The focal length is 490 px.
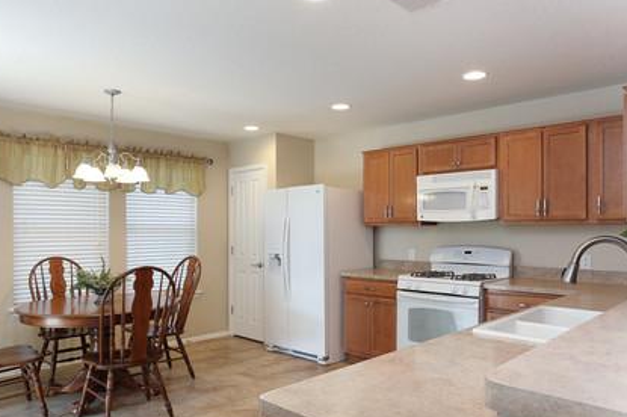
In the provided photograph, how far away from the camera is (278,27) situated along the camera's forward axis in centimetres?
277

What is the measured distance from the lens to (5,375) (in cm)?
416

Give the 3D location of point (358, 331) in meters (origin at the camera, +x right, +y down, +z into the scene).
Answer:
(0.43, 1.18, 4.62)

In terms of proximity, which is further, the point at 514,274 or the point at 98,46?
the point at 514,274

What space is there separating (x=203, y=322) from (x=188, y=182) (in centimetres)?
161

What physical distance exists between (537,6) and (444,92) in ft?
4.88

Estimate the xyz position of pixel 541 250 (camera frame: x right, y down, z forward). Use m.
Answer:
(1.93, 0.36, 4.14)

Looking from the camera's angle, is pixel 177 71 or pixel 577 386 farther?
pixel 177 71

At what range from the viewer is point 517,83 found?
377cm

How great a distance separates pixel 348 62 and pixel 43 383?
358 centimetres

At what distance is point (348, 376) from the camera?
4.37ft

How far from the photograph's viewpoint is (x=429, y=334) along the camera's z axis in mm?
3984

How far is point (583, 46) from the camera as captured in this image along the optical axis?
3032mm

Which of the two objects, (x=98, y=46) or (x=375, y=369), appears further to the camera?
(x=98, y=46)

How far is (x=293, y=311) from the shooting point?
4968 millimetres

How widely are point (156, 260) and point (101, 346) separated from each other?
220 centimetres

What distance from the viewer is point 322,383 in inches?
50.6

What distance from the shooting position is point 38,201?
4.50m

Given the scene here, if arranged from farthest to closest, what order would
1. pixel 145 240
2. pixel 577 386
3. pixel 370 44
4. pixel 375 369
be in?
pixel 145 240
pixel 370 44
pixel 375 369
pixel 577 386

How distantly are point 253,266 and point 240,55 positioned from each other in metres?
2.94

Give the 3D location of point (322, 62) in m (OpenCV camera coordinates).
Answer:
(0.06, -0.94, 3.32)

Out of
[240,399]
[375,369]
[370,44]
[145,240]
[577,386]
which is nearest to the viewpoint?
[577,386]

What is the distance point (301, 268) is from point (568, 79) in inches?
110
